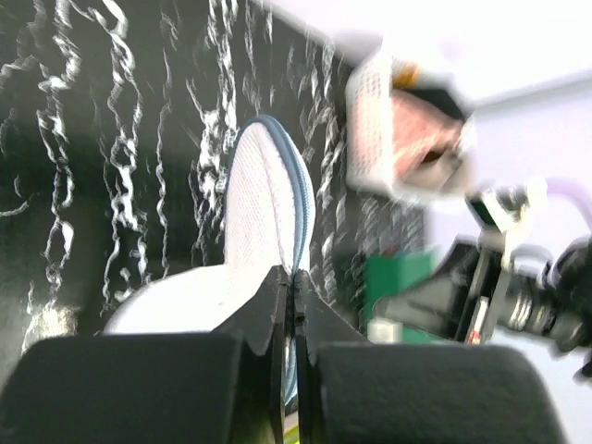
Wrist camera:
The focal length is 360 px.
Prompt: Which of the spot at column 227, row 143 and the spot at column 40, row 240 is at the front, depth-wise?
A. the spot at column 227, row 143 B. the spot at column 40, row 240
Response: B.

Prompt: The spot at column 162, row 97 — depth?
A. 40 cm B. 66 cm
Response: A.

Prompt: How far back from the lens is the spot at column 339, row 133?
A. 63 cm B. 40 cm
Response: A.

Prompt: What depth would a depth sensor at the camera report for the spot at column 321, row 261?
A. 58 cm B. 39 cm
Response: A.

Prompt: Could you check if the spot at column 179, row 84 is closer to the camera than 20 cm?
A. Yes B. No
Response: B.

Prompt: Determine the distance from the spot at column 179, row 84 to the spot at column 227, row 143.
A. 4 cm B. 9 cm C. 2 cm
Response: B.

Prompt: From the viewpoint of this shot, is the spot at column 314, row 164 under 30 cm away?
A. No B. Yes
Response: A.

